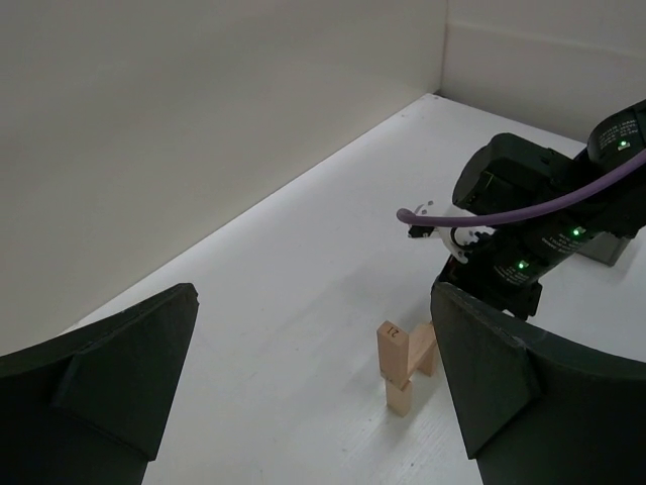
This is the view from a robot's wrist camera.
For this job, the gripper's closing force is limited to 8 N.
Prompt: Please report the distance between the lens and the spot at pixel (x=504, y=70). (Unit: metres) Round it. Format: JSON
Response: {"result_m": 0.80}

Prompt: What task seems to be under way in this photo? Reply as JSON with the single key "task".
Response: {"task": "stacking or arranging small blocks"}

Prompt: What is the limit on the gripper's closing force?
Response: 8 N

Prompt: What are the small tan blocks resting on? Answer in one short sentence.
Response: The small tan blocks are on a white surface.

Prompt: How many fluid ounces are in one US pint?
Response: 16 fluid ounces

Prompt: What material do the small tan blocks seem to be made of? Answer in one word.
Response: Wood

